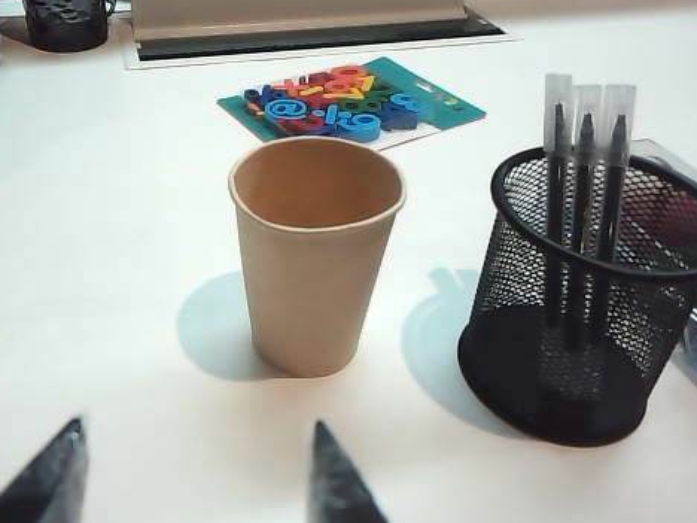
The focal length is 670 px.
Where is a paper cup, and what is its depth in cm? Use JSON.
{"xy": [317, 200], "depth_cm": 32.7}
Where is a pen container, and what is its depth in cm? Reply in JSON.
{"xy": [563, 352], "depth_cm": 26.9}
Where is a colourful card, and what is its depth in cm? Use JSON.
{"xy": [374, 103], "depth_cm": 52.8}
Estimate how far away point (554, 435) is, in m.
0.287
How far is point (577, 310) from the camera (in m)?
0.254
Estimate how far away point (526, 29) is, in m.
0.708
